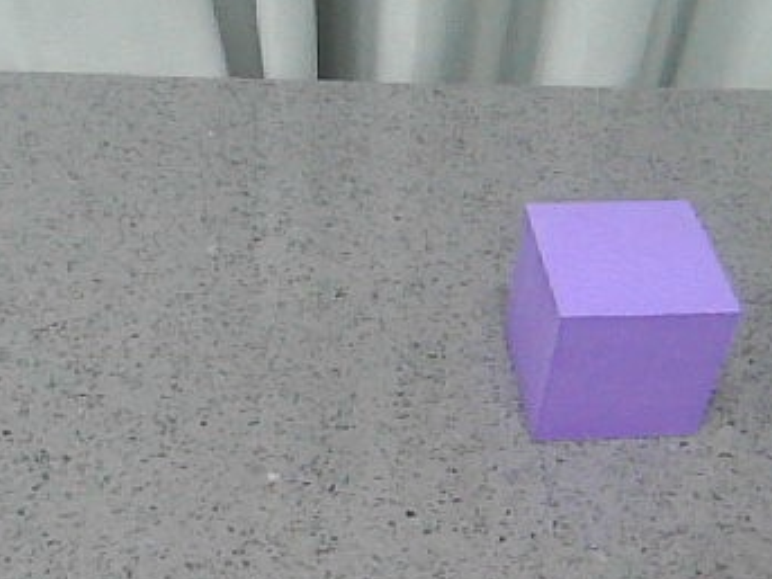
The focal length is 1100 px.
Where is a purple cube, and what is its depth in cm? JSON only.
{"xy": [622, 321], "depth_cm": 35.3}
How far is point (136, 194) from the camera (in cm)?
47.9
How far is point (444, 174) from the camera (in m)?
0.505
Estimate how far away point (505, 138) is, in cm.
52.8
